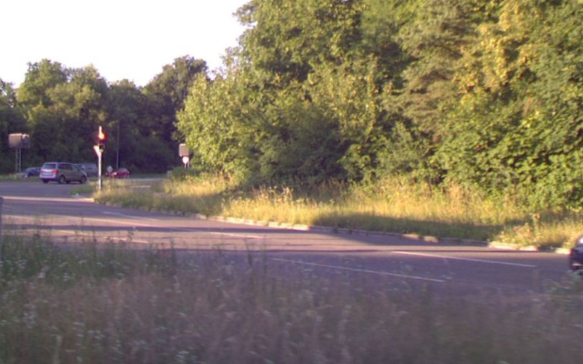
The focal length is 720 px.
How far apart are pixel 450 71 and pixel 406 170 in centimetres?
394

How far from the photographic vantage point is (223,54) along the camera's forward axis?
39579mm

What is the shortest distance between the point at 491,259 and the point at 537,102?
45.2ft

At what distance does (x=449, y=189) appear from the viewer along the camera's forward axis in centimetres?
2672

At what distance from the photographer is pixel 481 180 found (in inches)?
981

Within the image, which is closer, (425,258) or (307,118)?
(425,258)

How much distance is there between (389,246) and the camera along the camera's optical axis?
16.2 m

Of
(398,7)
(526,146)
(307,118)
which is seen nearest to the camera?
(526,146)

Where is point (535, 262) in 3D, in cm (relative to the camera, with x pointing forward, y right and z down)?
(1383, 432, 139)

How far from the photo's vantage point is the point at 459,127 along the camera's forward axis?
80.6 ft

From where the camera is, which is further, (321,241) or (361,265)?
(321,241)

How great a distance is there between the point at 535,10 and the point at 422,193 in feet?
23.1

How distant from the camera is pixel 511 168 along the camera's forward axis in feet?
79.9

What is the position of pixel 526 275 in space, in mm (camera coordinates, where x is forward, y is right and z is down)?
(11547, 3471, 1346)

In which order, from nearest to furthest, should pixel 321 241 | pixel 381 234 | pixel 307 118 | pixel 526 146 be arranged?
pixel 321 241, pixel 381 234, pixel 526 146, pixel 307 118

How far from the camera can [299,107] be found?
30.3m

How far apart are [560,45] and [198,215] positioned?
12.7 meters

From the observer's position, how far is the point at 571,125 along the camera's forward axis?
71.6 feet

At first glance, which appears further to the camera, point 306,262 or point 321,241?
point 321,241

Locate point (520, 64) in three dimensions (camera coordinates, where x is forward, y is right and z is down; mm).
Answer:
(24021, 7203, -3653)

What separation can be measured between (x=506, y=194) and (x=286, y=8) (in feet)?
52.8

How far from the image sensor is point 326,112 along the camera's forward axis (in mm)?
30431

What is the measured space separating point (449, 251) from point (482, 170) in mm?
10417
